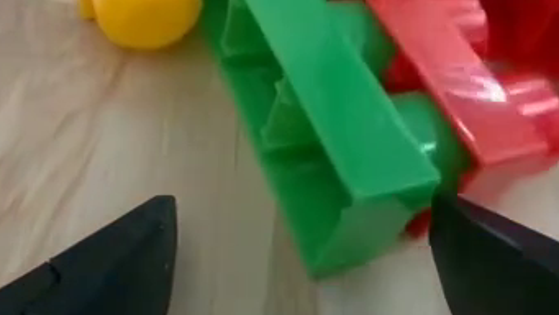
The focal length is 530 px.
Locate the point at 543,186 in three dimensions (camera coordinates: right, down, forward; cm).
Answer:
(7.0, 0.7, 14.3)

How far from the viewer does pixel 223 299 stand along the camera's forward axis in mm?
109

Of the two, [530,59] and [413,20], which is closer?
[413,20]

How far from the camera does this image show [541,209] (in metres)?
0.139

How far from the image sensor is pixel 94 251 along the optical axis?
0.254 ft

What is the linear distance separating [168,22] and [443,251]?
0.084 meters

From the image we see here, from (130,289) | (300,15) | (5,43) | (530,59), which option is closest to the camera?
(130,289)

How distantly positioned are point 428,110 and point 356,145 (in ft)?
0.074

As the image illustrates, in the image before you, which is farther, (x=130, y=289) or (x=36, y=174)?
(x=36, y=174)

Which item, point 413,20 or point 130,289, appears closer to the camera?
point 130,289

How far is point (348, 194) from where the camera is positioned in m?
0.091

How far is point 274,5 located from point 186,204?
0.048 m

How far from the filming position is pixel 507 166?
0.107 metres

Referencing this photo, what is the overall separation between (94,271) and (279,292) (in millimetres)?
50

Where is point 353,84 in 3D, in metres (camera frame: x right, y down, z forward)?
(0.014, -0.014, 0.104)

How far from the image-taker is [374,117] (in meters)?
0.100

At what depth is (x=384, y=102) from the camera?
103 mm

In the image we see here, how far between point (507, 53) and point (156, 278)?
0.429 ft

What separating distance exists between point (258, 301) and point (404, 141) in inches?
1.73

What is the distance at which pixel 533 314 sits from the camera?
7.6cm

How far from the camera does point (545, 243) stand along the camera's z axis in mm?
83

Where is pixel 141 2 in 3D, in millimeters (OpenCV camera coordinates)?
(-33, -37, 125)

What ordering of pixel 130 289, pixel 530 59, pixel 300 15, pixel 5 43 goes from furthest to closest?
pixel 530 59, pixel 5 43, pixel 300 15, pixel 130 289
